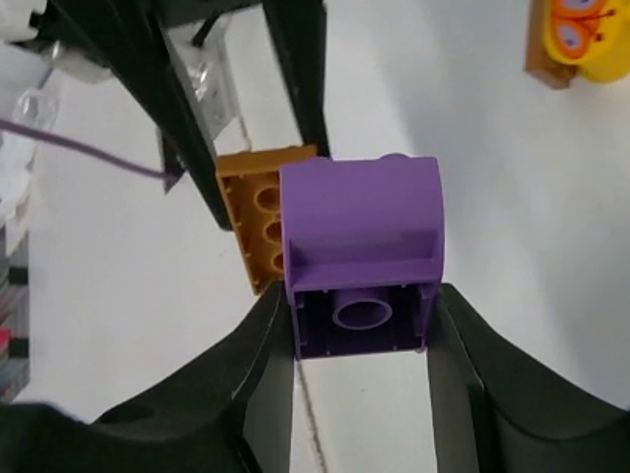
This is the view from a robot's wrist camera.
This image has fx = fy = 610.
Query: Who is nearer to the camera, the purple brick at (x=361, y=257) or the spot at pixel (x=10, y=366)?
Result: purple brick at (x=361, y=257)
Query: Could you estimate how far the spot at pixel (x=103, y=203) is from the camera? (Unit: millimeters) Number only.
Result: 749
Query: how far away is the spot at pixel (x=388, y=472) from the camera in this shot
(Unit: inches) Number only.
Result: 14
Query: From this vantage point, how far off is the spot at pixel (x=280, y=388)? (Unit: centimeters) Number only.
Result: 11
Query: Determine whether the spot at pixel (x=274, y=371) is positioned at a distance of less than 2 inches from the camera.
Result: nope
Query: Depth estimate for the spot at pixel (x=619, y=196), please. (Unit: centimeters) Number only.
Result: 27
